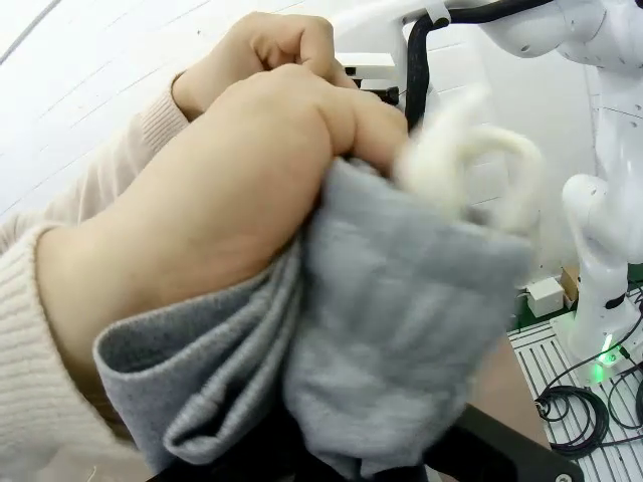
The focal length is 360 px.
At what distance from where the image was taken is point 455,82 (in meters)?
1.469

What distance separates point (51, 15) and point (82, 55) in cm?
39.6

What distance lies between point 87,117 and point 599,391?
2.446 m

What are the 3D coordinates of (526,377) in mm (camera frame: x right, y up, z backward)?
(474, -299, -703)

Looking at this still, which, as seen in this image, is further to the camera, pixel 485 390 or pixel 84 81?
pixel 84 81

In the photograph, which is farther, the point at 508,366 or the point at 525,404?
the point at 508,366

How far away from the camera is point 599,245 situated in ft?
1.795

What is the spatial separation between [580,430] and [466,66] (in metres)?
1.494

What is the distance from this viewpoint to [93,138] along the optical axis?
1.729 metres

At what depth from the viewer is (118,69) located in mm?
1548

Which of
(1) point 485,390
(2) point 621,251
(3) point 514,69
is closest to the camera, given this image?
(2) point 621,251

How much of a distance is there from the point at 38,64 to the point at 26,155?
62.5 centimetres

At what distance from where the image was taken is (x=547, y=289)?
150.7cm

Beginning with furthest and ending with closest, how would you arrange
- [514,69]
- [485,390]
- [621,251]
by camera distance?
[514,69] → [485,390] → [621,251]

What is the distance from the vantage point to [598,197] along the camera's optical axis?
20.41 inches

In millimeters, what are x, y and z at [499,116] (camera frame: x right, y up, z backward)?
(842, 608, -1489)

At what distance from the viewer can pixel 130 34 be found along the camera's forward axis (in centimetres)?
145.8

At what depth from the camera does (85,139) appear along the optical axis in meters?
1.733

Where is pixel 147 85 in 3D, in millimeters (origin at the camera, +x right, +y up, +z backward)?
(-887, 824, -1591)

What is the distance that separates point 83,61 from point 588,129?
8.840ft

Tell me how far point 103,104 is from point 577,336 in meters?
2.247

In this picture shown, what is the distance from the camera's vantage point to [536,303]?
58.37 inches

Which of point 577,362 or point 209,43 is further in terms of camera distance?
point 209,43
